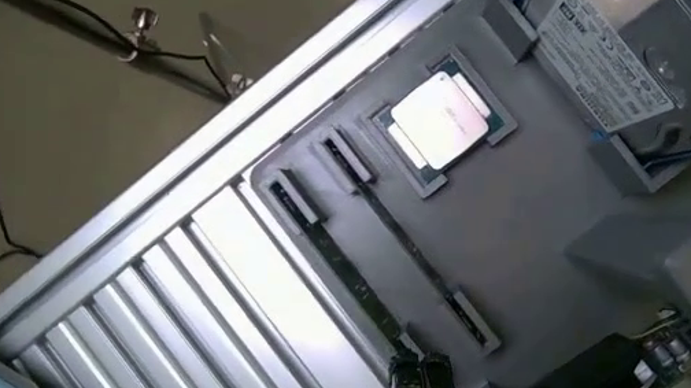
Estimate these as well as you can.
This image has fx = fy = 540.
Query: gripper aperture needed for the silver processor chip at pixel (439, 118)?
Result: A grasp on the silver processor chip at pixel (439, 118) requires a jaw opening of about 1.9 inches.
Query: From this vantage point, how far off is the tray at pixel (554, 218)?
Result: Along the camera's viewing axis, the tray at pixel (554, 218) is 11.7 inches out.
Query: Which lies at a shorter distance from the camera: the white label at pixel (603, 63) or the silver processor chip at pixel (439, 118)?
Result: In the comparison between the white label at pixel (603, 63) and the silver processor chip at pixel (439, 118), the closer to the camera is the white label.
